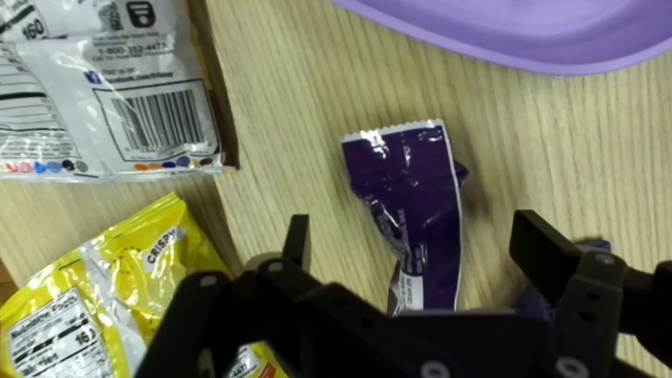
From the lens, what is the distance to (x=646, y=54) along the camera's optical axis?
12.8cm

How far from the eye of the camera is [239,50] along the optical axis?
17.1cm

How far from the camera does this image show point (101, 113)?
15.9 centimetres

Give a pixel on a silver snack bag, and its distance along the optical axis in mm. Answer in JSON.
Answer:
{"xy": [110, 100], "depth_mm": 154}

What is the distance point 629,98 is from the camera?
6.31 inches

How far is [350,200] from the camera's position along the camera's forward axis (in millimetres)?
185

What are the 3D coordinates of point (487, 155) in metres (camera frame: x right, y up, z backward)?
(0.067, 0.013, -0.173)

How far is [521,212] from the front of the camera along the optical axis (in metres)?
0.15

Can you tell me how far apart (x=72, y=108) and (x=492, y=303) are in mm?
212

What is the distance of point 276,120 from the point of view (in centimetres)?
17.8

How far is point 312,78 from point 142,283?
0.12 m

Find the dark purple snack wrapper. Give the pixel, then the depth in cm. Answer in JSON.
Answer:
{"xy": [420, 214], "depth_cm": 14.5}

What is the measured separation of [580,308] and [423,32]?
0.10 metres

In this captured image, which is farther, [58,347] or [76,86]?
[58,347]

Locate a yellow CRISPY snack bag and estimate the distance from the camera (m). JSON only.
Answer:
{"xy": [114, 285], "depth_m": 0.183}

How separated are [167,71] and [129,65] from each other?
0.54 inches

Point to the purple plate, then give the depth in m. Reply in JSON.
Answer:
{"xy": [556, 69], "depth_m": 0.131}

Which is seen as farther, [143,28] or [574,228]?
[574,228]

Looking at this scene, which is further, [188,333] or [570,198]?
[570,198]

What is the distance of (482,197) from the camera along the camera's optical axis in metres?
0.18

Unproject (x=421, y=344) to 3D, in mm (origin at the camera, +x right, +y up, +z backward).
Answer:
(16, -31, -75)
